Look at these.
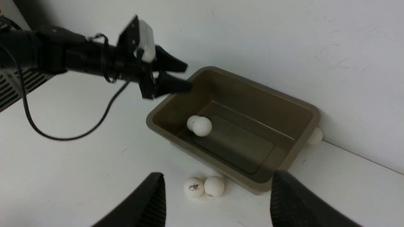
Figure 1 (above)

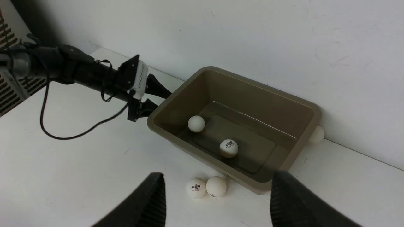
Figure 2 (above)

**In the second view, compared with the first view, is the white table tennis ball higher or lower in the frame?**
Higher.

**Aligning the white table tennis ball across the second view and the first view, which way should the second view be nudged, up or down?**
Down.

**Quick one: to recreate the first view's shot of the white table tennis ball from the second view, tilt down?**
No.

